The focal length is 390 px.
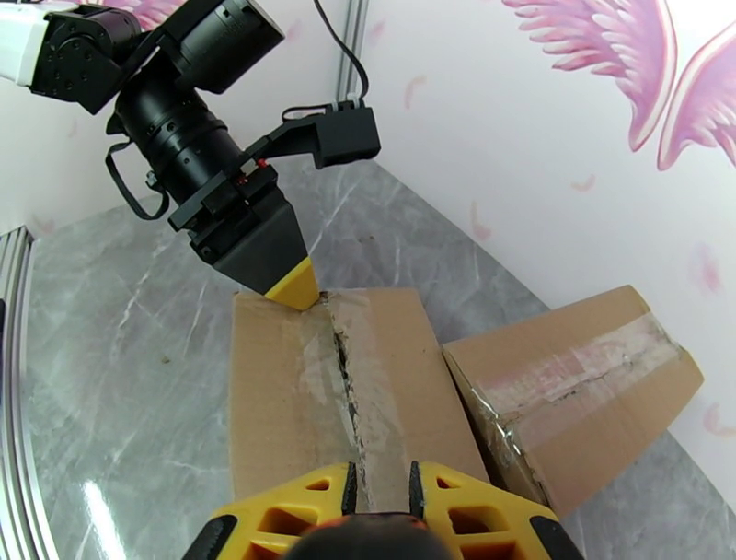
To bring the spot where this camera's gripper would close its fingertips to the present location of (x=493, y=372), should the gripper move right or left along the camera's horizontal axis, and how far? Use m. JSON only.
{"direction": "right", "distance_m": 0.067}

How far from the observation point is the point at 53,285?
409 millimetres

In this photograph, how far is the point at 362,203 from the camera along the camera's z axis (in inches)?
25.74

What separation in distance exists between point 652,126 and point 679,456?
1.396 ft

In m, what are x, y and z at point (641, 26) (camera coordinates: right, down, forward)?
(0.302, -0.295, 0.279)

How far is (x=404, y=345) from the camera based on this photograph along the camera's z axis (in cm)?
23.6

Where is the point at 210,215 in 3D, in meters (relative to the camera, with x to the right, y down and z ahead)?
(-0.097, -0.039, 0.205)

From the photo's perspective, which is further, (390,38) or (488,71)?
(390,38)

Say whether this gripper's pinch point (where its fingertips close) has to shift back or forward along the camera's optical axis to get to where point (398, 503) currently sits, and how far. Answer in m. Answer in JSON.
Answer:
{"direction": "forward", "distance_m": 0.072}

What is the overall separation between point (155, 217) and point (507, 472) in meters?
0.286

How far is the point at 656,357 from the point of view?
0.846 feet

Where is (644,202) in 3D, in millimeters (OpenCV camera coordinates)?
(312, -95, 368)

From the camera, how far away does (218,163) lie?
0.216m

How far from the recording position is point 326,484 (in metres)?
0.077

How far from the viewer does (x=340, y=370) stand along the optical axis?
0.214 metres

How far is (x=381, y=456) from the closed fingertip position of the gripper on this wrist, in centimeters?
9.8

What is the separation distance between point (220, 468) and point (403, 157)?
0.605 metres

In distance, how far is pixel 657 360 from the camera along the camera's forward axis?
0.256 metres

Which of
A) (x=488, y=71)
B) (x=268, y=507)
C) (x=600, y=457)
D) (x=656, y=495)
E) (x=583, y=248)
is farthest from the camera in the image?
(x=488, y=71)

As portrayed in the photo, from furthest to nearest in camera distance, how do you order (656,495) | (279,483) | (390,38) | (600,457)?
1. (390,38)
2. (656,495)
3. (600,457)
4. (279,483)

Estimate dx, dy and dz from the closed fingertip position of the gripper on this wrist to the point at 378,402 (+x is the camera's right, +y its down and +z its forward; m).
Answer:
(-0.003, 0.016, 0.113)

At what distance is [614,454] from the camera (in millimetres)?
190

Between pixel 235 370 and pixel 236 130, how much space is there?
25.05 inches

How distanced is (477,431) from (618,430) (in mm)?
99

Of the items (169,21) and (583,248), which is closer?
(169,21)

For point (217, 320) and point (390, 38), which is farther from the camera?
point (390, 38)

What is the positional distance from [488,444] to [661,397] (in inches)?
6.07
